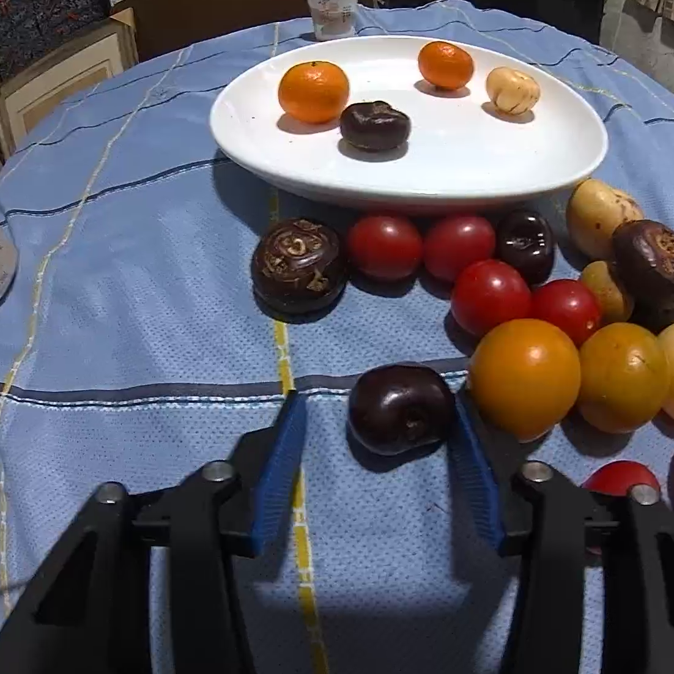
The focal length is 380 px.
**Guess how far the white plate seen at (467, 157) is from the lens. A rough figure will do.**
21 cm

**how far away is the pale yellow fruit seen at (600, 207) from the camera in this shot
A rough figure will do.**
14 cm

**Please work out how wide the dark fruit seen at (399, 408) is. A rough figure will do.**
3 cm

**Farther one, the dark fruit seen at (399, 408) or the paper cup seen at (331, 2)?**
the paper cup

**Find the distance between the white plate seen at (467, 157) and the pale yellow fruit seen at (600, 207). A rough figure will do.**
9 cm

